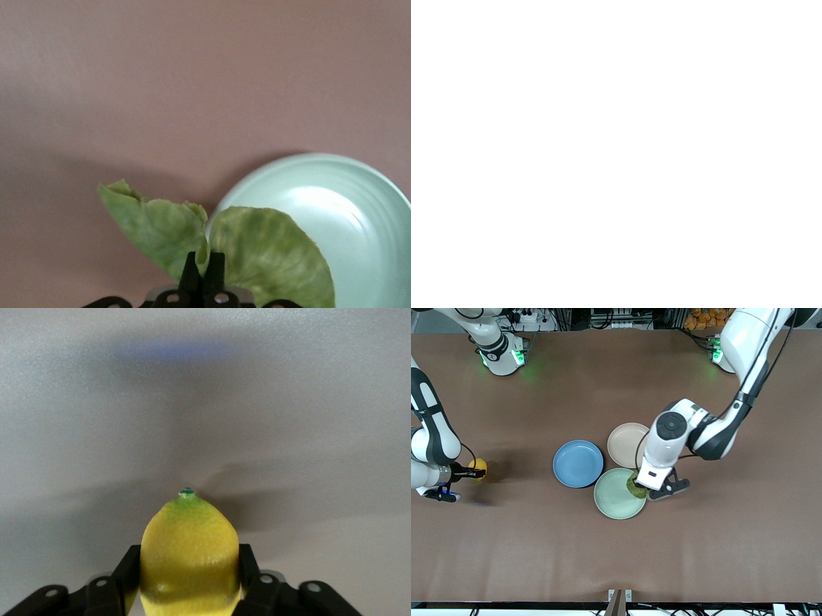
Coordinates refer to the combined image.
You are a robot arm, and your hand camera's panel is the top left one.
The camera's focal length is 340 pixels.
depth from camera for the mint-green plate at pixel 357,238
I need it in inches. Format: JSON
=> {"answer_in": 11.6}
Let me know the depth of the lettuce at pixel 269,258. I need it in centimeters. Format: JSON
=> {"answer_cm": 16.3}
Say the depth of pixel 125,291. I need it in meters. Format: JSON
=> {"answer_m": 0.297}
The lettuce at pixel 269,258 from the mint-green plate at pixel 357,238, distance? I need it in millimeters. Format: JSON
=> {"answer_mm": 169}
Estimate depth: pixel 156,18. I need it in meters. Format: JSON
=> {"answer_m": 0.290}
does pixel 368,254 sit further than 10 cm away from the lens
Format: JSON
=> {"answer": true}
